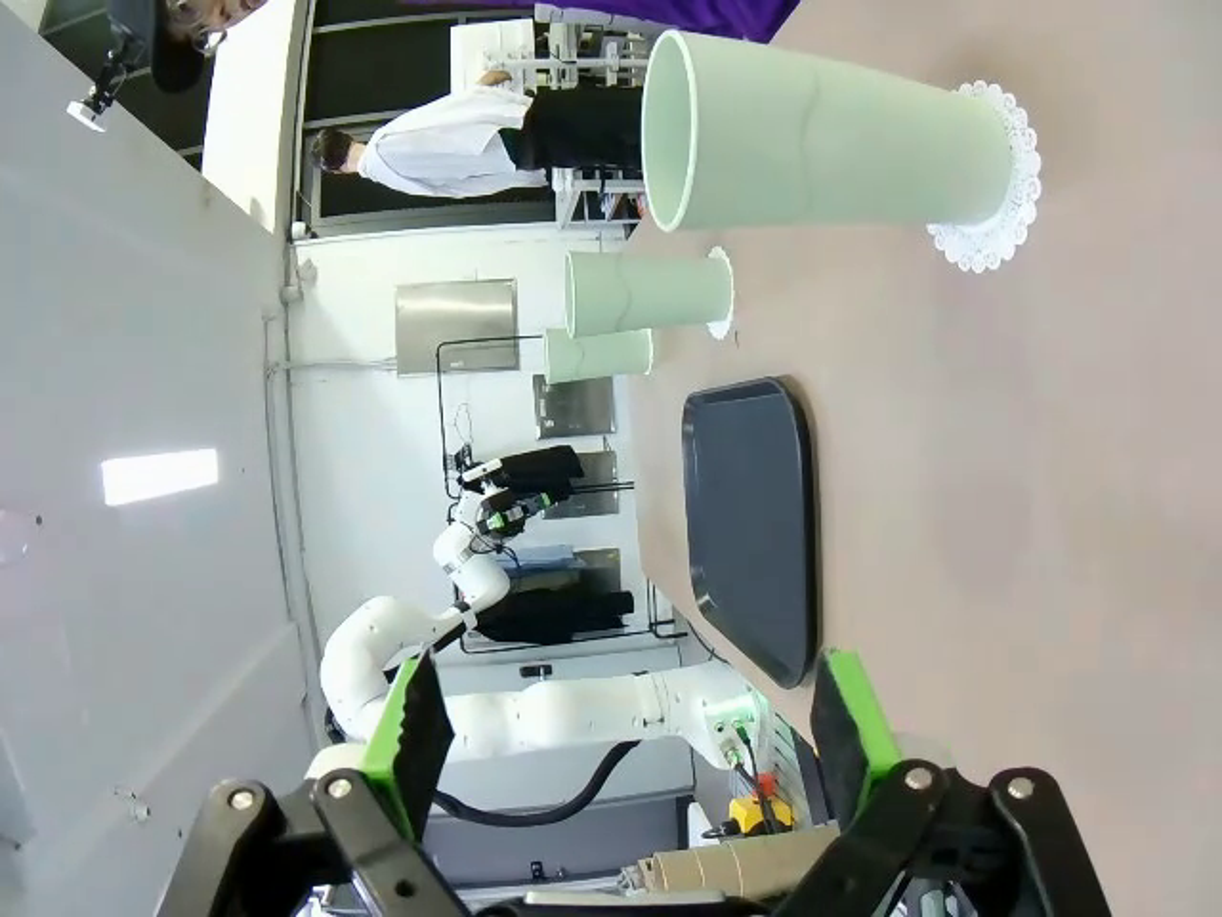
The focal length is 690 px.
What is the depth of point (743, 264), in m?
0.62
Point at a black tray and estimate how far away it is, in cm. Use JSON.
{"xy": [749, 457], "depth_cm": 64.3}
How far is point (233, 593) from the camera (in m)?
3.20
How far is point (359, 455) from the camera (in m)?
4.27
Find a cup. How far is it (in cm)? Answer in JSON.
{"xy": [760, 134], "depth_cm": 23.1}
